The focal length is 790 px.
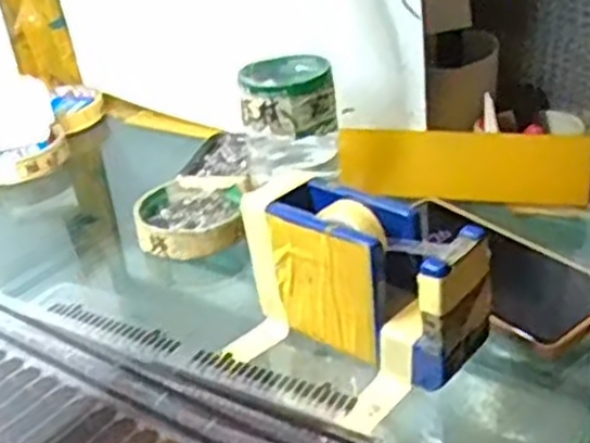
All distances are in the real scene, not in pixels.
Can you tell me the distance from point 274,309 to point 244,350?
3.4 cm

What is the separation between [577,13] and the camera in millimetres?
593

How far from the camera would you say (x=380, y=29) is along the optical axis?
1.899ft

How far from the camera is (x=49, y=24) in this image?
2.717 ft

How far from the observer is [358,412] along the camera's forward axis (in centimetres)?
40.8

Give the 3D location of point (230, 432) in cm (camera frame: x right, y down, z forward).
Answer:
(-3.3, 10.7, 40.2)

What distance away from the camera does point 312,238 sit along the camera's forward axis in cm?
42.0

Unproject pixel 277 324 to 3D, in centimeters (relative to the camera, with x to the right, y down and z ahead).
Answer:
(-1.1, 6.2, 47.7)

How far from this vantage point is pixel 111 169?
918 millimetres

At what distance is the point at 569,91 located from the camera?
630mm

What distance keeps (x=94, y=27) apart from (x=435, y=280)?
0.564 metres

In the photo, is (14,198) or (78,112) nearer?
(14,198)

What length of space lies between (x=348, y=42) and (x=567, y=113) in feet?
0.619

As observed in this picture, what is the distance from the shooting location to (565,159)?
55.6cm

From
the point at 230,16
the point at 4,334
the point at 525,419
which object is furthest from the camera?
the point at 230,16

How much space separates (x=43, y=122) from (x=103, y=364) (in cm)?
35.0

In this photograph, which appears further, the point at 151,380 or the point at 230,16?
the point at 230,16

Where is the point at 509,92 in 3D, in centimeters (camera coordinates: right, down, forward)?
(18.5, -11.1, 67.4)

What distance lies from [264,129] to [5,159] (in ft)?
0.931

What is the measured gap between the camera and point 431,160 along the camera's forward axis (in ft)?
1.970

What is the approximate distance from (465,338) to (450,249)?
5.4cm

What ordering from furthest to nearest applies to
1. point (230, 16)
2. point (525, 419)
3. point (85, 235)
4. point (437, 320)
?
point (85, 235) → point (230, 16) → point (525, 419) → point (437, 320)

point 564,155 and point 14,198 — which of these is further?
point 14,198
